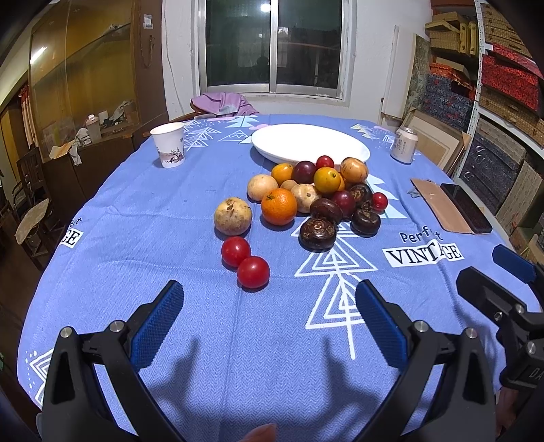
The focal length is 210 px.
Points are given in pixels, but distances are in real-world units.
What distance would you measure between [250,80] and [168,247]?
159.9cm

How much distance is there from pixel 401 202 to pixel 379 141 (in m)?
0.351

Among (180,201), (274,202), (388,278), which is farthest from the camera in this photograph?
(180,201)

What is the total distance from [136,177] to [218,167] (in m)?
0.177

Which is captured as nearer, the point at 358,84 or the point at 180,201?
the point at 180,201

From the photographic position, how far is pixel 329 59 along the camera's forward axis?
3.976 ft

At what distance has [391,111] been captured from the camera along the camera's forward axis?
131.7 cm

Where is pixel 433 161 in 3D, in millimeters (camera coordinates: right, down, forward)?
(1090, -415, 1023)

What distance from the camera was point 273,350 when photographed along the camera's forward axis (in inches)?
5.91

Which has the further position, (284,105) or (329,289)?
(284,105)

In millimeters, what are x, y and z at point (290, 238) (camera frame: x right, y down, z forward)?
(27, 17, 255)

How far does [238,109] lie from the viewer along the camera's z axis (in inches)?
43.27

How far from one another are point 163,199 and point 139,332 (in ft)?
0.937

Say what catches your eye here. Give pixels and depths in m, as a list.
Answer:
- empty white plate (311, 145): 0.477 m
- paper cup (168, 145): 0.363 m
- pale fruit (233, 217): 0.234 m

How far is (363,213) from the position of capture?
26.3 cm

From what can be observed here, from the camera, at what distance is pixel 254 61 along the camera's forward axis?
1.238 meters

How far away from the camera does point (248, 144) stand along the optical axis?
483 mm

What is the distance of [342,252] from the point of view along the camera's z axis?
23.9 centimetres
